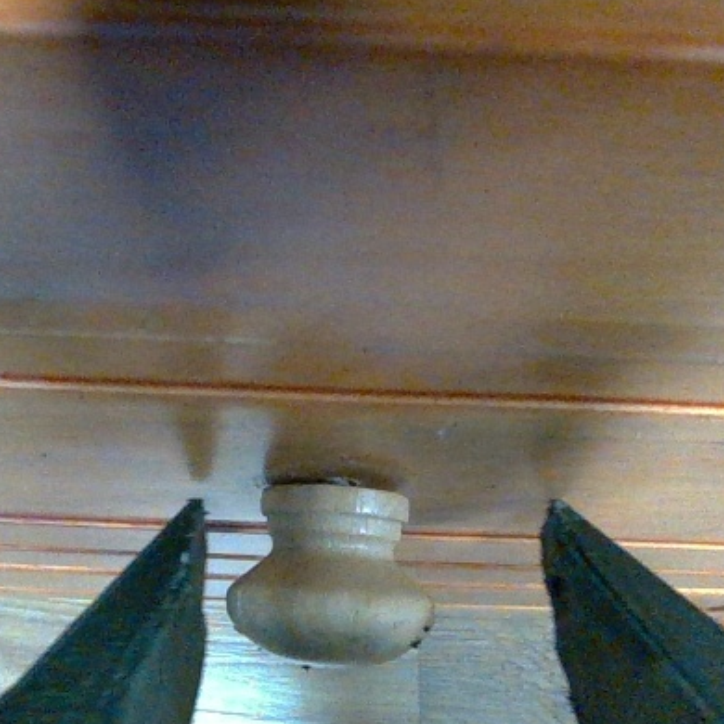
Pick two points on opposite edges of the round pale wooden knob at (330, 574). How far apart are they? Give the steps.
True size ≈ 2.2 cm
Edge pixels: (330, 476), (330, 663)
Size in pixels = 663 - 476 = 187 px
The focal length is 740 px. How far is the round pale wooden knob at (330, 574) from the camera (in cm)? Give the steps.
Distance = focal length * true size / size in pixels = 740 * 2.2 / 187 = 8.7 cm
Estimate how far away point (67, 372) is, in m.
0.067
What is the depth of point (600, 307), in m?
0.054
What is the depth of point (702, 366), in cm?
6.1
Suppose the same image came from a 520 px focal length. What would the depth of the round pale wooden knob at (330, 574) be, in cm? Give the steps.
Distance = focal length * true size / size in pixels = 520 * 2.2 / 187 = 6.1 cm
